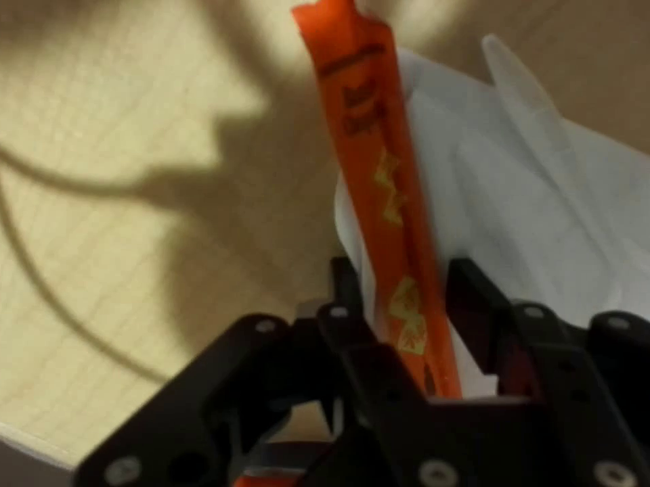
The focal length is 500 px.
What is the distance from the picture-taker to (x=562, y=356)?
4.02 inches

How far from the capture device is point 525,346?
11.1cm

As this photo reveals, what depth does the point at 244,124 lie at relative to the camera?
0.15 metres

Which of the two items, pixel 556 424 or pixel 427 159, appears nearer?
pixel 556 424

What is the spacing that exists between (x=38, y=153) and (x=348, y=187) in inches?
4.03

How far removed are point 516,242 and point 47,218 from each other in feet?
0.53

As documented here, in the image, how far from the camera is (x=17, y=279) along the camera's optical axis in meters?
0.19

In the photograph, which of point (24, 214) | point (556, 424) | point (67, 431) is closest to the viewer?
point (556, 424)

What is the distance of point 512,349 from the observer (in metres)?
0.12

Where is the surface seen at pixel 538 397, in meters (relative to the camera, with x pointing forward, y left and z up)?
(0.095, -0.040, -0.029)

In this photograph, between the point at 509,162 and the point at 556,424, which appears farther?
the point at 509,162

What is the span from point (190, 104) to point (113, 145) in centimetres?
3.0

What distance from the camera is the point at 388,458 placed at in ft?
0.24

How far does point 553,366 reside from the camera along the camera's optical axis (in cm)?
9.9

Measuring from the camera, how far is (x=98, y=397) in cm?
22.0

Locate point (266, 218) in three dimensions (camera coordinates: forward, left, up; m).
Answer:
(0.170, 0.020, 0.009)

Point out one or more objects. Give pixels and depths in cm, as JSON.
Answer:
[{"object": "slim orange packet", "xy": [386, 203], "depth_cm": 15.9}, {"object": "pale wood-grained table", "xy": [106, 270], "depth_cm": 18.5}]
